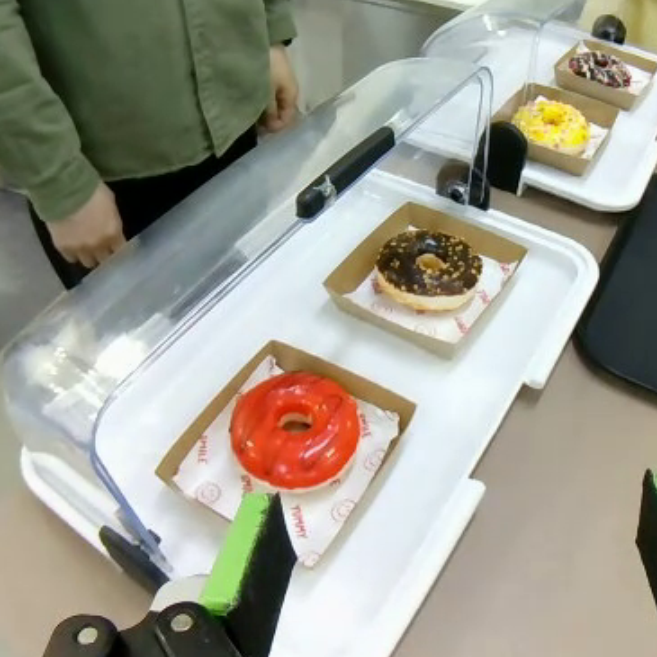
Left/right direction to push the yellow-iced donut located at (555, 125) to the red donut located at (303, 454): left.
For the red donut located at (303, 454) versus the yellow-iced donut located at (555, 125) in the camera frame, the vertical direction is down.
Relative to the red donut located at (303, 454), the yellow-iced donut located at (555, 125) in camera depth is farther.
